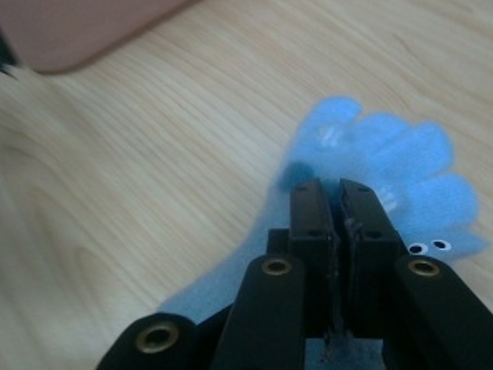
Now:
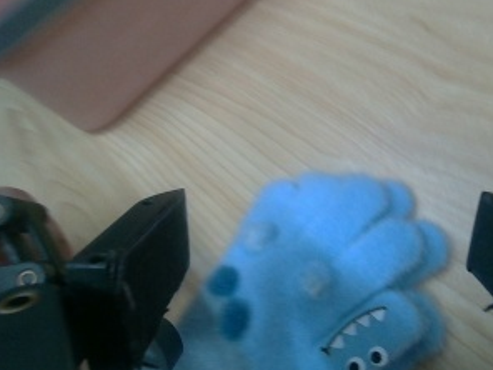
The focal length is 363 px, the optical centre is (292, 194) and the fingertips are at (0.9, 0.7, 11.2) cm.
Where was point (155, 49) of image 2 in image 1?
out of view
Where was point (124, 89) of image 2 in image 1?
[95, 32]
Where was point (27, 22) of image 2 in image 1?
out of view
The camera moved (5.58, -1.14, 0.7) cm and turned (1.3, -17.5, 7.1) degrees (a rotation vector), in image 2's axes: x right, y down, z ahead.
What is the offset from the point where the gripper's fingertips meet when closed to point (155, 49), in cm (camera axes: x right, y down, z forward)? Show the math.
In image 1: out of view, so can't triangulate
Estimated depth ≈ 24.8 cm
Right of the camera = (x − centre x) × depth ÷ focal length = (155 − 292) × 24.8 ÷ 363 = -9.4 cm
Down from the camera = (y − centre y) × depth ÷ focal length = (49 − 194) × 24.8 ÷ 363 = -9.9 cm
Offset = (right, down, depth) − fingertips = (-9.4, -9.9, 24.8) − (0.9, 0.7, 11.2) = (-10.3, -10.6, 13.6) cm
Between the fingers? no
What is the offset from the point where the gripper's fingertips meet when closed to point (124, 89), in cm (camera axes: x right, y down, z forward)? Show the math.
In image 1: (95, 32)
Lens distortion: small
With the camera's turn undone = (95, 32) rotated by (-1.3, 17.5, -7.1) degrees = (207, 75)
Disparity in x = 207 − 124 = 83 px
Pixels from centre = 207 − 292 = -85 px
Depth = (focal length × move right − pixels from centre × move ahead) ÷ disparity = (363 × 5.58 − (-85) × 0.7) ÷ 83 = (2025.54 − (-59.5)) ÷ 83 = 2085.04 ÷ 83 = 25.1 cm
Right of the camera ≈ -11.8 cm
Down from the camera ≈ -7.4 cm
Offset = (right, down, depth) − fingertips = (-11.8, -7.4, 25.1) − (0.9, 0.7, 11.2) = (-12.7, -8.1, 13.9) cm
Between the fingers? no
